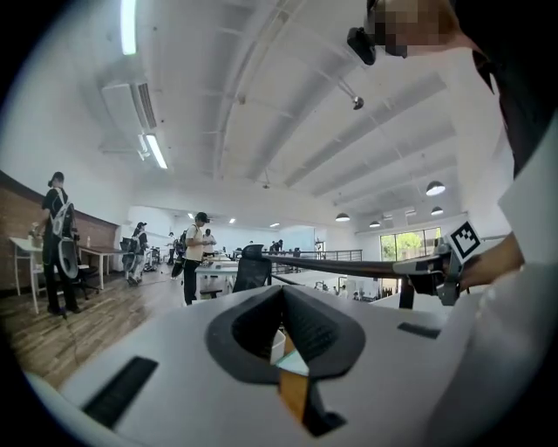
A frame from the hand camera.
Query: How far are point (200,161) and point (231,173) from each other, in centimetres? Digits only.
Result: 109.1
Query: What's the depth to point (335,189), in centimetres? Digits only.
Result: 467.2
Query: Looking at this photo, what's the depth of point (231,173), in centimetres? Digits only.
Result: 409.2
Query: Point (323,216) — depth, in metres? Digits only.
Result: 5.685
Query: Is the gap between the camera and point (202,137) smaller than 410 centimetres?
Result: yes
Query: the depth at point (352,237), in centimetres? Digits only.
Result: 629.4
